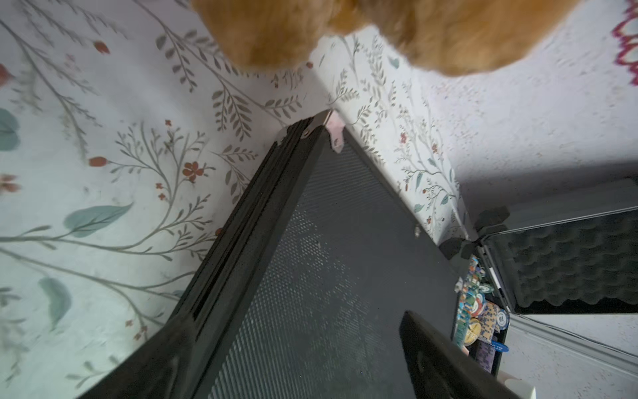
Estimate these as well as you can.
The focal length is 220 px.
Which one is less deep in the scene, pixel column 372, row 150 or pixel column 260, row 287?

Pixel column 260, row 287

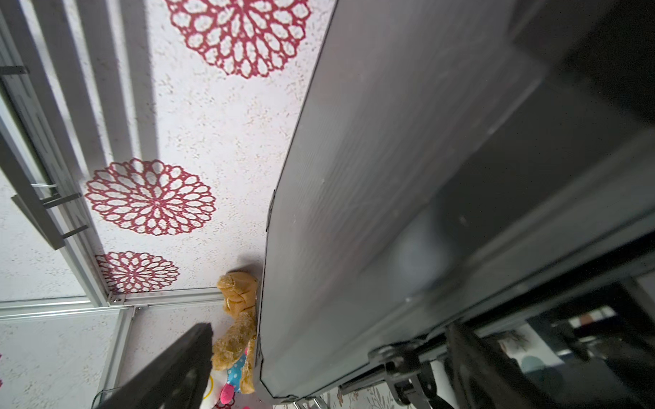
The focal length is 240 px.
Which one is less deep in the scene, pixel column 42, row 148 or pixel column 150, row 181?

Pixel column 42, row 148

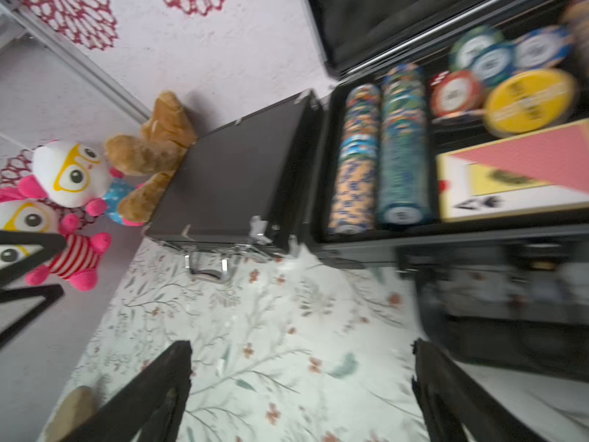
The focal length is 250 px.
Which one is less deep in the scene, pixel column 425, row 273 or pixel column 282, row 90?

Pixel column 425, row 273

